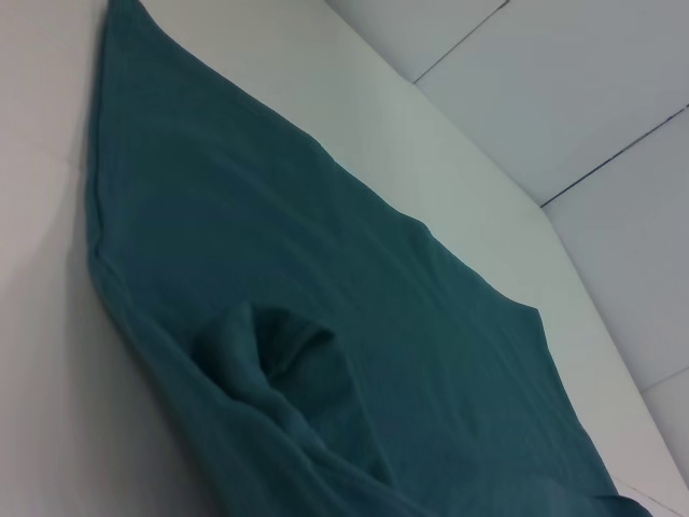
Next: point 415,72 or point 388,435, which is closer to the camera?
point 388,435
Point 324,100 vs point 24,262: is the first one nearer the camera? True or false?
False.
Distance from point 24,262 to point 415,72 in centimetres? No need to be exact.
76
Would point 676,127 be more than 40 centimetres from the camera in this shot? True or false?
True.
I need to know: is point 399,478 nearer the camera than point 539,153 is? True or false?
True.
